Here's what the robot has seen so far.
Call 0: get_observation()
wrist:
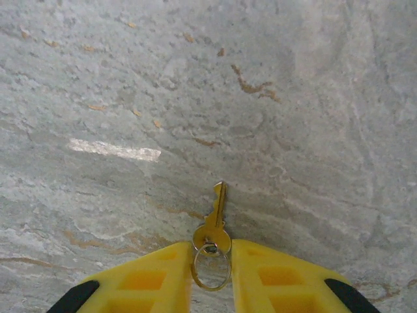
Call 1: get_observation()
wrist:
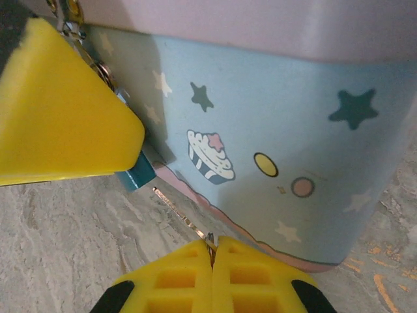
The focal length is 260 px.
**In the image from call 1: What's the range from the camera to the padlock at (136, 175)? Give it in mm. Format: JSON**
{"estimate_mm": 80}

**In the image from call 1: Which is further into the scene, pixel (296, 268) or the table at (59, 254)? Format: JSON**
{"estimate": "table at (59, 254)"}

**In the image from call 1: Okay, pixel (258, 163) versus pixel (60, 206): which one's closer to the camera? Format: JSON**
{"estimate": "pixel (258, 163)"}

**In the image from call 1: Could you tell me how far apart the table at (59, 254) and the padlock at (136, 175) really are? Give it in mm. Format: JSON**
{"estimate_mm": 129}

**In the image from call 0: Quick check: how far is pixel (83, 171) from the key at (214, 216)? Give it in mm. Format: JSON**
{"estimate_mm": 48}

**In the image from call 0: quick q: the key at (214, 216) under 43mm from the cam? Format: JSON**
{"estimate": false}

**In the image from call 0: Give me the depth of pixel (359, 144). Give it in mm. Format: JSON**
{"estimate_mm": 74}

